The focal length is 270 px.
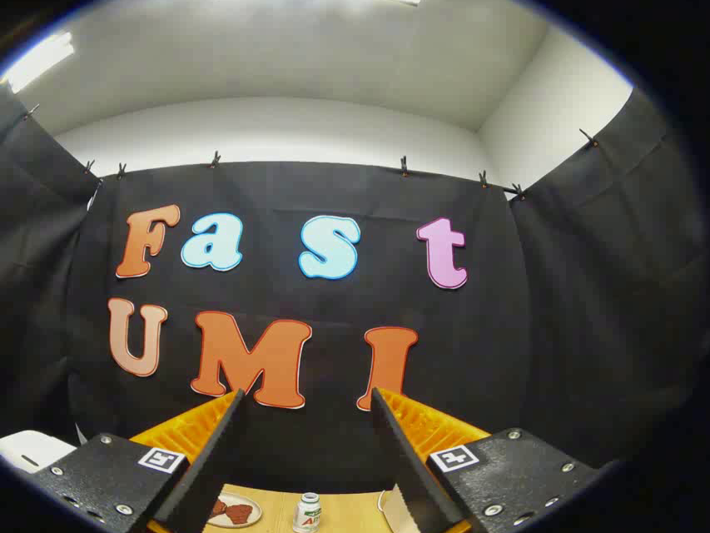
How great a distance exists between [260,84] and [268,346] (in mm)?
2171

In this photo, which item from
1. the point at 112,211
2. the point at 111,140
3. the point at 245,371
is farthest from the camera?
the point at 111,140

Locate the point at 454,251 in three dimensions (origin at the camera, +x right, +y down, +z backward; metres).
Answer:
(0.366, -0.065, -0.929)

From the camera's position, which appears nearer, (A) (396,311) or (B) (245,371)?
(B) (245,371)

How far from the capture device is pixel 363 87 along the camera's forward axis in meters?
1.823

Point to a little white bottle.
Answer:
(306, 514)

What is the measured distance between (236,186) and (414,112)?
210.6cm

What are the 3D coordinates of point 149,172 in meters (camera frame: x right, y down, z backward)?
(-0.909, -0.507, -0.870)

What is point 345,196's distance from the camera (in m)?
0.954

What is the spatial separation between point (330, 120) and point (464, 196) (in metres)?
1.269

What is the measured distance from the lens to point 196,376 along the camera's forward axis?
25.63 inches

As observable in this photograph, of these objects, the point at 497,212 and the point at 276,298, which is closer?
the point at 276,298

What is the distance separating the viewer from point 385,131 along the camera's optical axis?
1.811 m

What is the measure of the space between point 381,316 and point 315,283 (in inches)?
9.22

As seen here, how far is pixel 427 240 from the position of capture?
923 mm

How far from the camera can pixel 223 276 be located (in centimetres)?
78.1

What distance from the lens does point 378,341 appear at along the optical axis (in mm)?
769

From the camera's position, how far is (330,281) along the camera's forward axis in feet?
2.674
